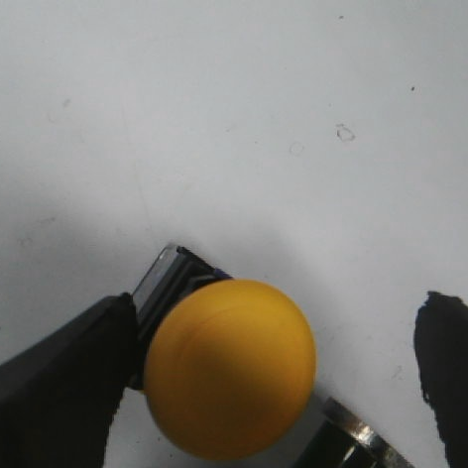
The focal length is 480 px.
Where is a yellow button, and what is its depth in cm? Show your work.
Pixel: (231, 366)
Opposite edges: (156, 332), (303, 406)
Apparent size = sqrt((303 - 156)^2 + (406 - 332)^2) = 165 px
True size ≈ 3.7 cm
Depth = focal length * true size / apparent size = 480 * 3.7 / 165 = 10.8 cm
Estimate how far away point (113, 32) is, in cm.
16.8
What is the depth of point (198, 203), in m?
0.18
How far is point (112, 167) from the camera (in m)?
0.17
